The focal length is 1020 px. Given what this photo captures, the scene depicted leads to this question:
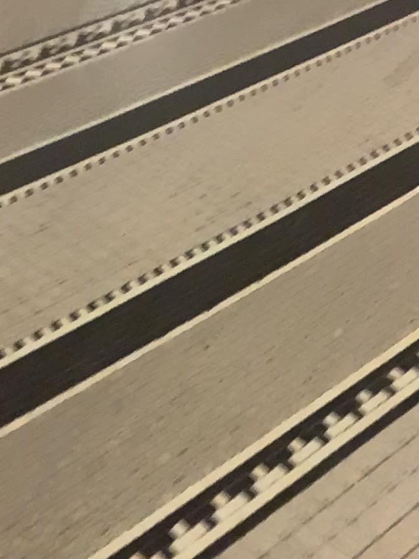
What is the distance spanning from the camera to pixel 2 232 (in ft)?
6.72

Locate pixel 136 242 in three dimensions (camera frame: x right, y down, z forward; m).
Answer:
(-0.14, -0.07, 2.01)

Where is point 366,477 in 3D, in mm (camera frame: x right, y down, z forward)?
(228, 288, 1470)

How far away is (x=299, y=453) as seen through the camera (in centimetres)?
151

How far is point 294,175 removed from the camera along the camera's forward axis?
2.22 m

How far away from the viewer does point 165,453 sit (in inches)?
59.8

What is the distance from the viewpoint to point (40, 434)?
5.13ft

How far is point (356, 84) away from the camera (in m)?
2.59

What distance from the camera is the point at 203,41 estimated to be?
2867mm

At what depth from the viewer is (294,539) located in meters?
1.38

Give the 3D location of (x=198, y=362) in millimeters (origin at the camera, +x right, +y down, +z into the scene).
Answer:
(-18, 139, 1702)

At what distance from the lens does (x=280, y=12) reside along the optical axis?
3036mm

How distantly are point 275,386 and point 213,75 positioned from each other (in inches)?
48.9
